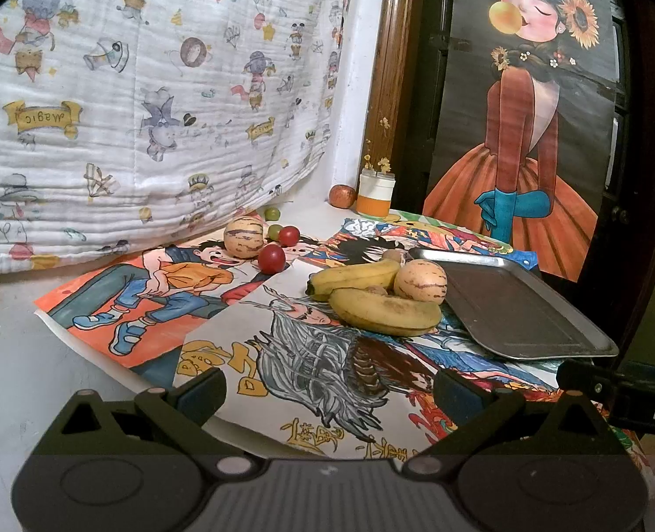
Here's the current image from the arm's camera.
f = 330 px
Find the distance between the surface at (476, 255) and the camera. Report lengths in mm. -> The depth is 498 mm.
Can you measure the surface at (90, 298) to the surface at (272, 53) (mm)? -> Just about 386 mm.
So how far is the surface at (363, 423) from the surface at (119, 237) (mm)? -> It comes to 266 mm.
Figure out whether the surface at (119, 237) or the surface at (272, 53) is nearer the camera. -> It's the surface at (119, 237).
